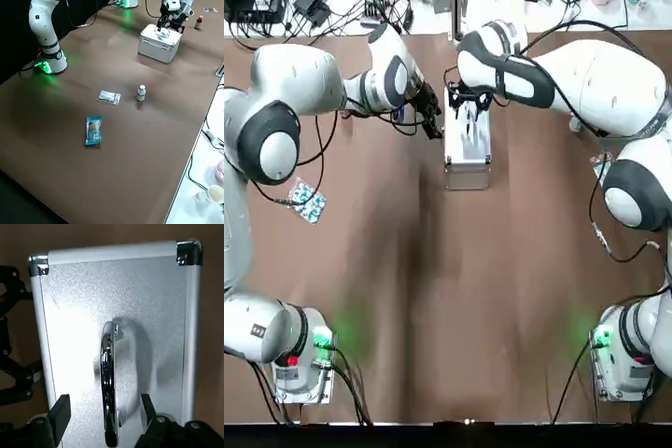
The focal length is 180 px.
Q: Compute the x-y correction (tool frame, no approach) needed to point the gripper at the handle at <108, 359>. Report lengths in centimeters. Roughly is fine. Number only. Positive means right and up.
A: [0, 4]
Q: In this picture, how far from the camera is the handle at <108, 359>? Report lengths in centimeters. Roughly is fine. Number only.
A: 14
